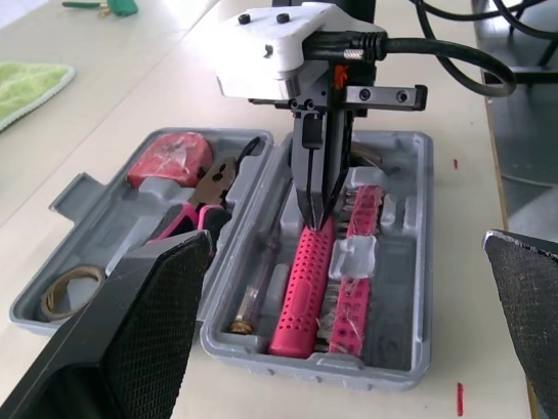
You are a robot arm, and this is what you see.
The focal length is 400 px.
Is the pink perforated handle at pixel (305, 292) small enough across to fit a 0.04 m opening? yes
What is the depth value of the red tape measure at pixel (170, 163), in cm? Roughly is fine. approx. 32 cm
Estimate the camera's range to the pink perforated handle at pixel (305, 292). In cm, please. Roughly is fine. approx. 22 cm
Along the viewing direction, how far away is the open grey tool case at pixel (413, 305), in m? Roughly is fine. approx. 0.22 m
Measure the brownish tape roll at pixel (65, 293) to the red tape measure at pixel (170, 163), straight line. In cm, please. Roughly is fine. approx. 12 cm
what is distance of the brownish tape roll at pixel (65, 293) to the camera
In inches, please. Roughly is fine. approx. 10 in
